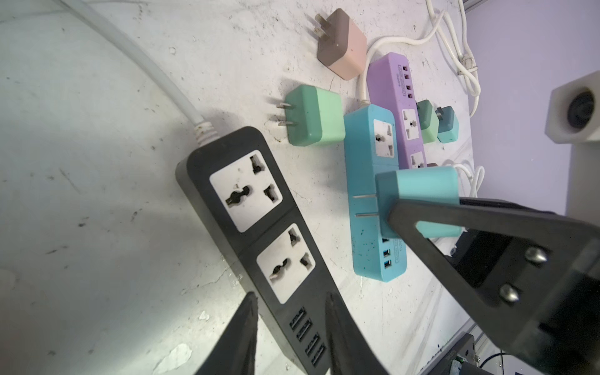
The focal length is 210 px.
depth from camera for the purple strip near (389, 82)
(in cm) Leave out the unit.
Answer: 23.6
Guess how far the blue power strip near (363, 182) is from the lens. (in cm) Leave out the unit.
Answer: 20.4
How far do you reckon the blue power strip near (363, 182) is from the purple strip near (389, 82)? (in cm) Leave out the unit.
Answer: 11.7
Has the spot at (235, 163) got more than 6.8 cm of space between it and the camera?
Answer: Yes.
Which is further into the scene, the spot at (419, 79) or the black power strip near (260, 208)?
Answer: spot at (419, 79)
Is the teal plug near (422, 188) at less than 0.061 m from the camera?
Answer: No.
